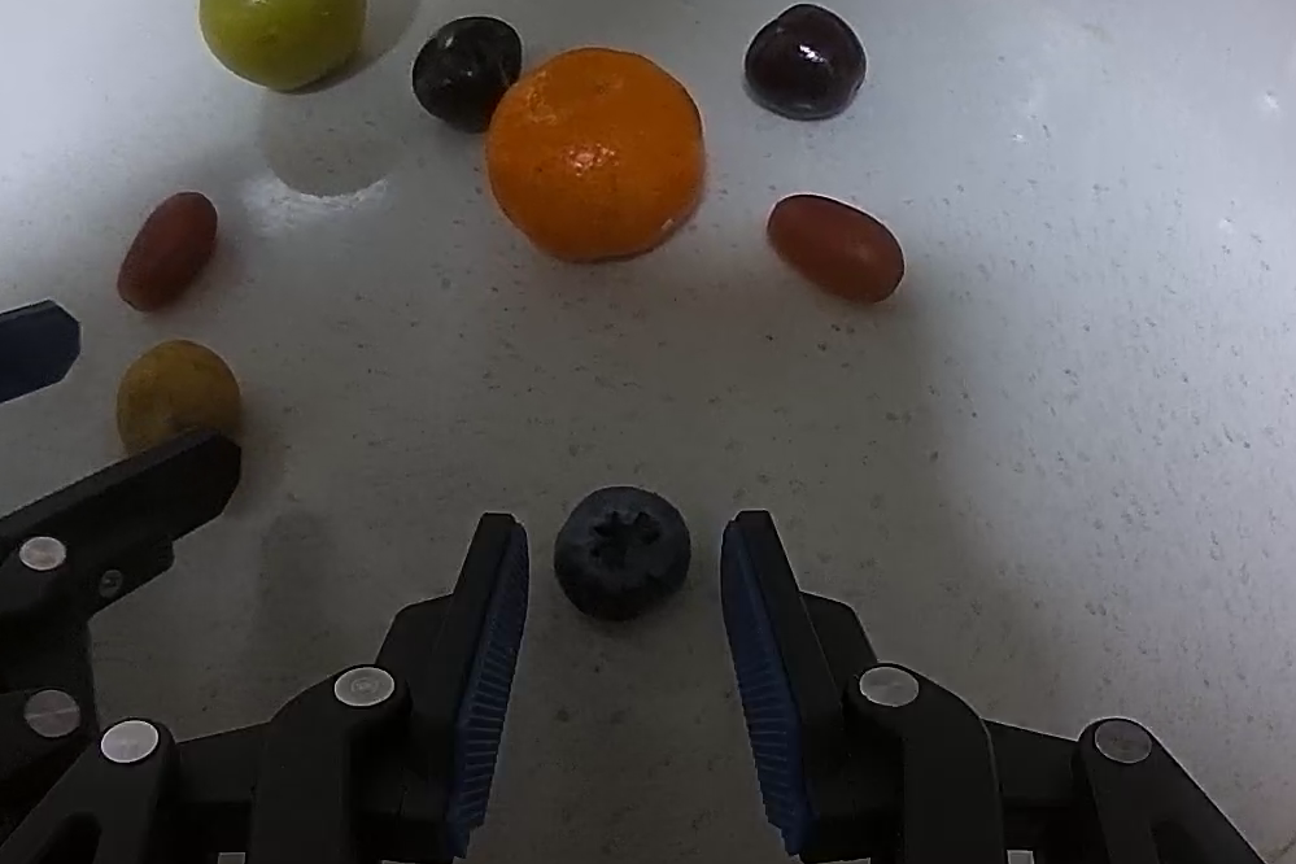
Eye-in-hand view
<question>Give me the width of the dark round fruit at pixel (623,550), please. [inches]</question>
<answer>0.9 inches</answer>
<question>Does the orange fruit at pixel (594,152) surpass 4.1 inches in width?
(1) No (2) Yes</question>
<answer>1</answer>
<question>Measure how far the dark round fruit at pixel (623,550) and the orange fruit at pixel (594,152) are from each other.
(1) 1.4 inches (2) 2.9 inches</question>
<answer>2</answer>
